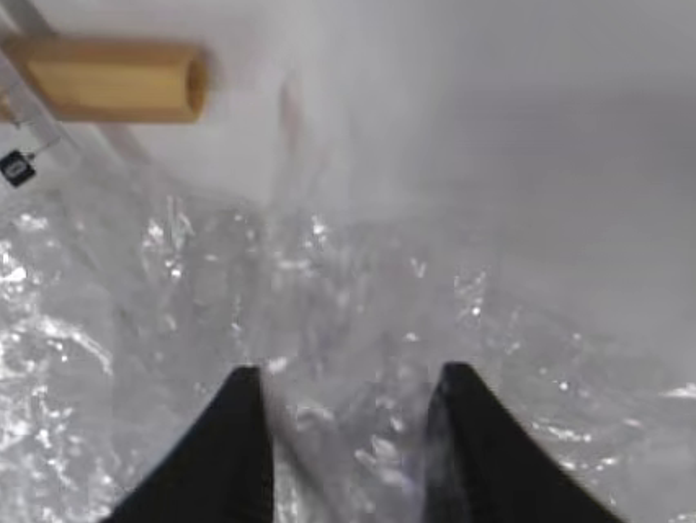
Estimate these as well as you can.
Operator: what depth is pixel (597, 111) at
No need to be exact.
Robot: 0.13 meters
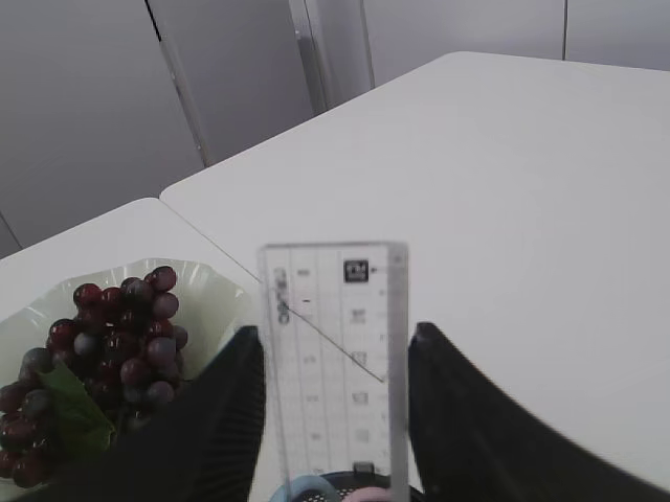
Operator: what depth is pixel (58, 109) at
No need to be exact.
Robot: 0.97 meters
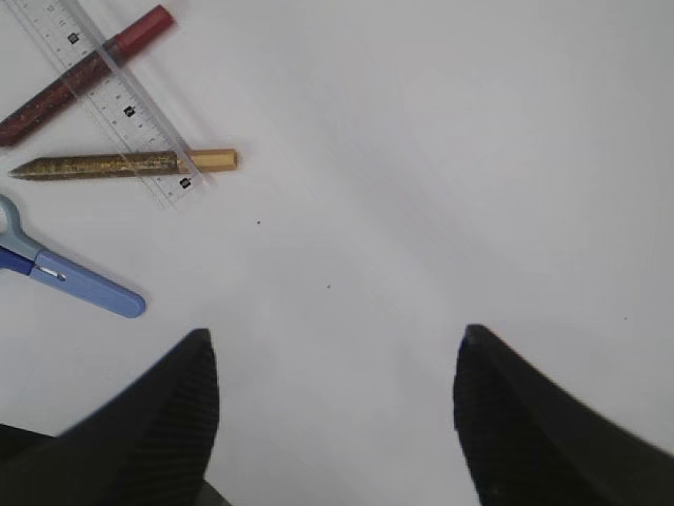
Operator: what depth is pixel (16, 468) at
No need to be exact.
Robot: 0.07 meters
